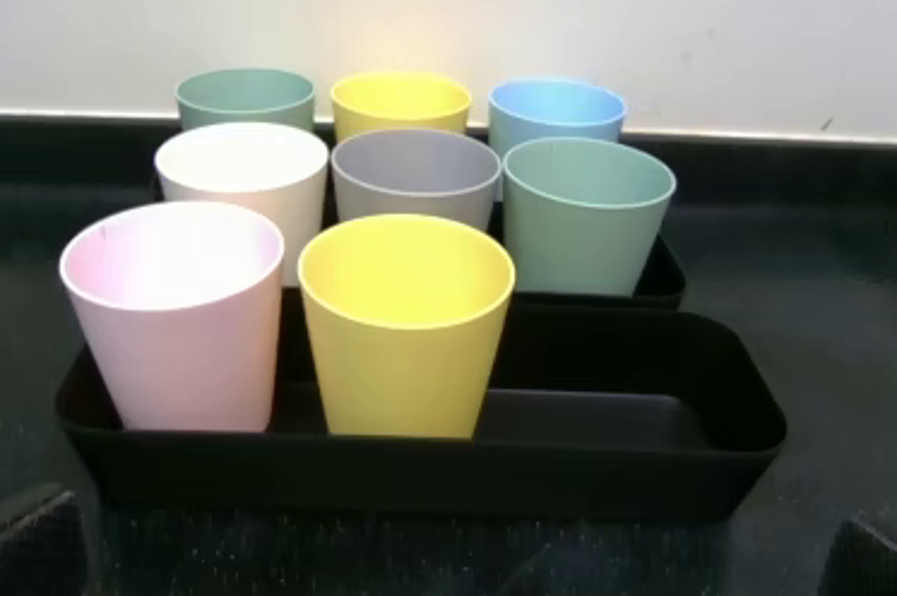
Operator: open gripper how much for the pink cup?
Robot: 6.5cm
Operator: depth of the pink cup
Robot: 24.8cm
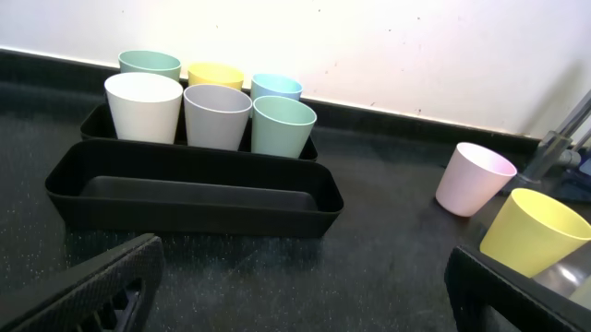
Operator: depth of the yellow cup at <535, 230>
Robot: 29.4cm
